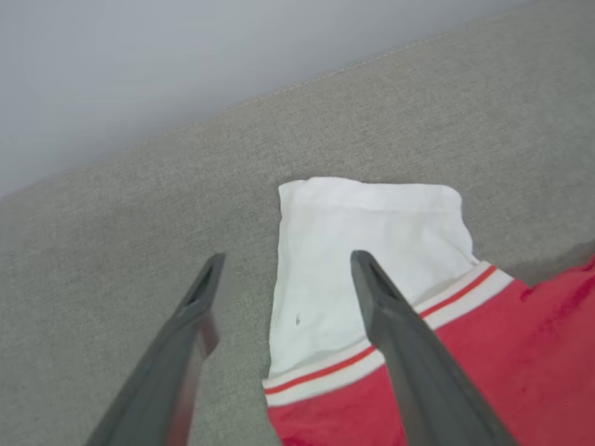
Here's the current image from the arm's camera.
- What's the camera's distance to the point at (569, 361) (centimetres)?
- Around 18.4 centimetres.
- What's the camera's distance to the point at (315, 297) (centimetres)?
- Around 21.0 centimetres.
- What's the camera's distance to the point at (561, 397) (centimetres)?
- Around 17.3 centimetres.
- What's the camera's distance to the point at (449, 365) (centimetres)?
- Around 6.4 centimetres.
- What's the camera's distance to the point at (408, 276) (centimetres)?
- Around 20.6 centimetres.
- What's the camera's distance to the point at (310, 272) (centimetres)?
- Around 21.5 centimetres.
